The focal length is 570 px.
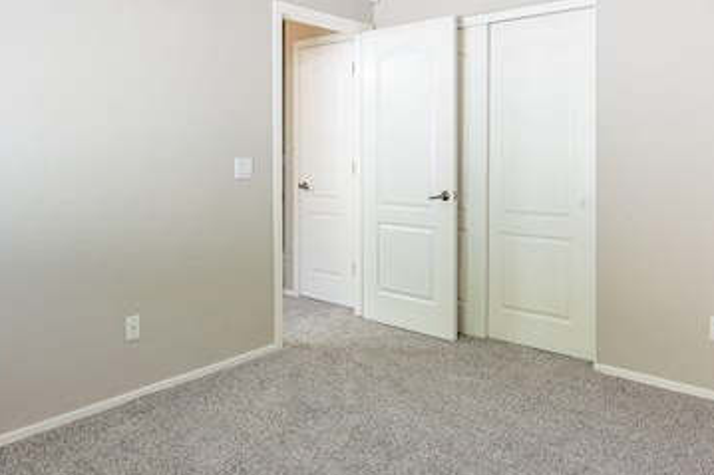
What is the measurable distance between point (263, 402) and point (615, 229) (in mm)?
2028

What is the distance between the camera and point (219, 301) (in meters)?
3.29

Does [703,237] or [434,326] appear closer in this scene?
[703,237]

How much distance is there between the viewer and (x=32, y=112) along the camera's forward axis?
247 cm

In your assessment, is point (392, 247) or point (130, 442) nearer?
point (130, 442)

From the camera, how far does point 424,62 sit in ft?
11.7

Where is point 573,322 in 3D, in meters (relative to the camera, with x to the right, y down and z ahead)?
(1.29, 0.49, 3.35)

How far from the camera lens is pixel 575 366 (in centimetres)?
325

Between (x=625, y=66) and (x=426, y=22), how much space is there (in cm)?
128

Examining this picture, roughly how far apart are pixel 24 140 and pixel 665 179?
3.00 meters

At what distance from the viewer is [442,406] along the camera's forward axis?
2.80 meters

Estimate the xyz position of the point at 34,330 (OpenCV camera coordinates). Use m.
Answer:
(-1.38, 0.38, 2.61)

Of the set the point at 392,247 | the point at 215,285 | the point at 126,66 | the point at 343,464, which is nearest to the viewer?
the point at 343,464

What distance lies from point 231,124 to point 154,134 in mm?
460

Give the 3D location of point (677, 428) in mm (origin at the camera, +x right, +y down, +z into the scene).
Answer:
(1409, 824, 2510)

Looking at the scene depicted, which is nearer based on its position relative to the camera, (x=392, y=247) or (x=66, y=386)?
(x=66, y=386)

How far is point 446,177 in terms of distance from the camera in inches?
141

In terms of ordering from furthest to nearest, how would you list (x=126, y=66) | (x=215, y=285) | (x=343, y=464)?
1. (x=215, y=285)
2. (x=126, y=66)
3. (x=343, y=464)

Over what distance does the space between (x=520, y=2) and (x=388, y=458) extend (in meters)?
2.58

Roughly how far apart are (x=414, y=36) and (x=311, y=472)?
8.60 ft

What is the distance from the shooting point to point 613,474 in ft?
7.17

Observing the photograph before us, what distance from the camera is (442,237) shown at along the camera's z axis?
3.64 meters

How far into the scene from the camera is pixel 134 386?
2999 millimetres
